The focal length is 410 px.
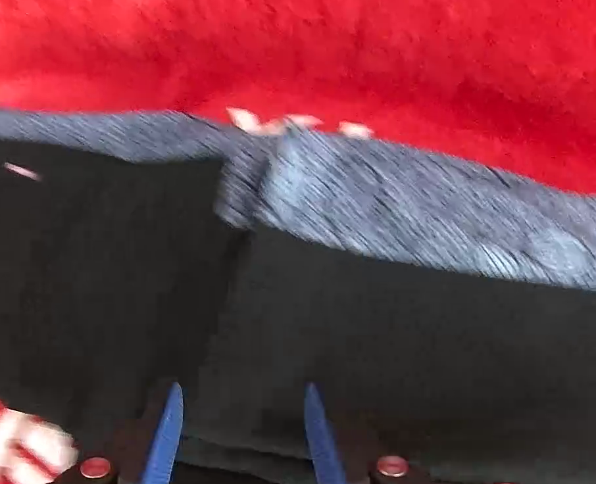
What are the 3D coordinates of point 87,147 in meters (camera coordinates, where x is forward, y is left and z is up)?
(0.247, 0.144, 0.069)

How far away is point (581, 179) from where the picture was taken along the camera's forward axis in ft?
0.844

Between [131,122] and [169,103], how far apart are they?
0.045m

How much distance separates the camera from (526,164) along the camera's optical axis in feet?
0.876

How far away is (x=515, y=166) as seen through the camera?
26.9cm

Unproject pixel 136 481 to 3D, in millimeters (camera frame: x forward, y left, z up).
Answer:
(69, 33, -51)

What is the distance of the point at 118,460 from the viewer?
75mm

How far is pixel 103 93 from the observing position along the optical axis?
11.16 inches

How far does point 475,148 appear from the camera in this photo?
274 millimetres

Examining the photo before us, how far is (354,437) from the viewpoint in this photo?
9.3 cm

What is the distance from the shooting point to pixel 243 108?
0.916ft
